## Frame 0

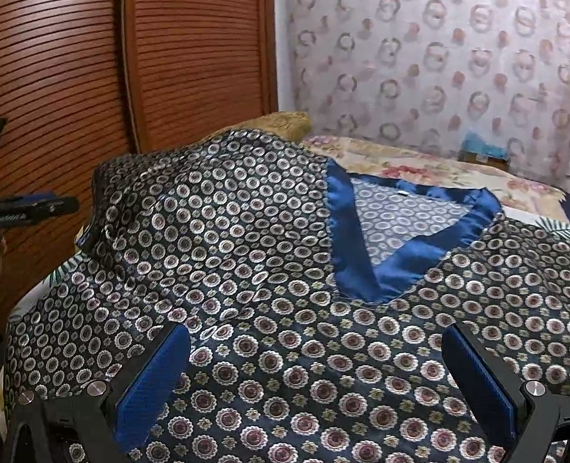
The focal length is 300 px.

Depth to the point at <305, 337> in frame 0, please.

Around 8.7 inches

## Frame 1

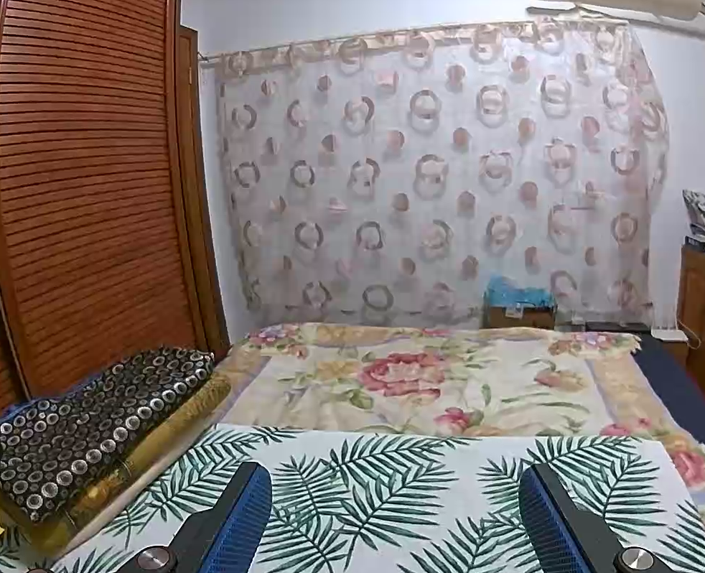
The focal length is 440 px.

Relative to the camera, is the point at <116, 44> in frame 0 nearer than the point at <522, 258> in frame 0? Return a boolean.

False

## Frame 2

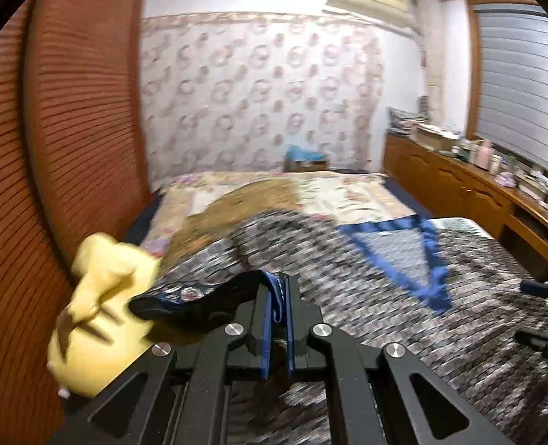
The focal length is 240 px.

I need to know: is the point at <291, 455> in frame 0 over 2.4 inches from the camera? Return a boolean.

True

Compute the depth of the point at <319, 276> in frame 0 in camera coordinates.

Around 11.1 inches

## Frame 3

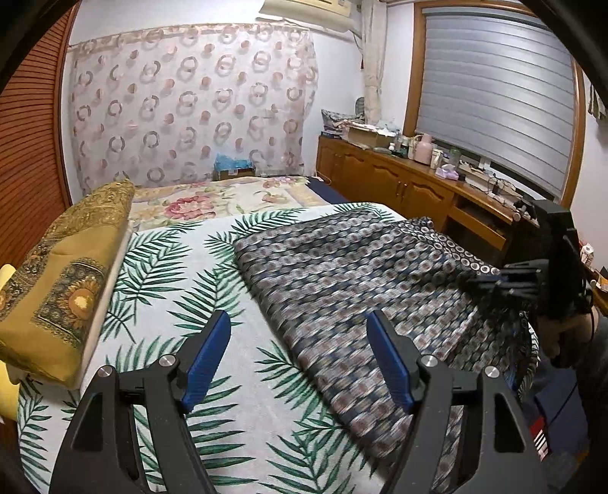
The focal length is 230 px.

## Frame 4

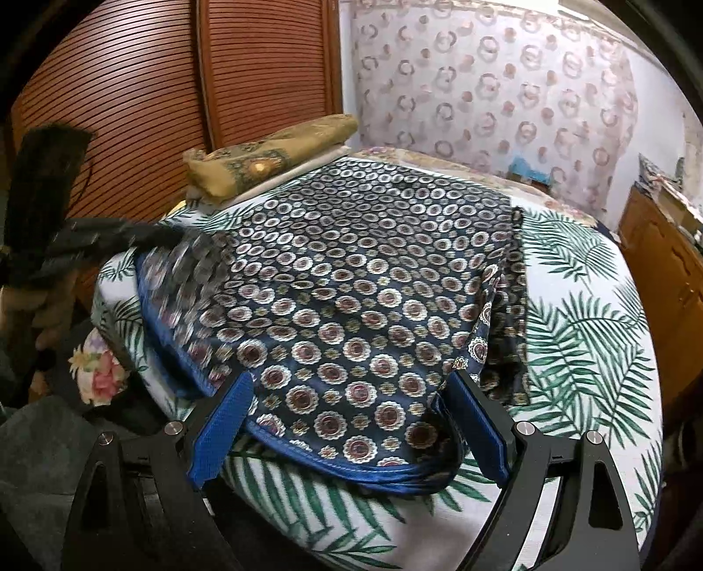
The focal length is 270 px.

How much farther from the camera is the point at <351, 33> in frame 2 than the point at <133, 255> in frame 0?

51.6 inches

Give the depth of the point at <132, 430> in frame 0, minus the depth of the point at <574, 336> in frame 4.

-5.5 inches

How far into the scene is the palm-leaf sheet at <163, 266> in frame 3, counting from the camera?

Around 10.2 inches

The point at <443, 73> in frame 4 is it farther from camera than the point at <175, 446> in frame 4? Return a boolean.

True

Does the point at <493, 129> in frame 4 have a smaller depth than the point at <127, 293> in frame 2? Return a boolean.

False

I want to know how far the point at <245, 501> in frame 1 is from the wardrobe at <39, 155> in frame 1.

Around 42.9 inches

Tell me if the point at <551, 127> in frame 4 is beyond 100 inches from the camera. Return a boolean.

False

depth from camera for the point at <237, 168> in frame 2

Around 84.5 inches

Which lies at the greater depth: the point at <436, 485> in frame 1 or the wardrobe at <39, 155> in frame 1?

The wardrobe at <39, 155> in frame 1

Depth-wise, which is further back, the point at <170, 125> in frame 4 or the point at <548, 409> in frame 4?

The point at <170, 125> in frame 4

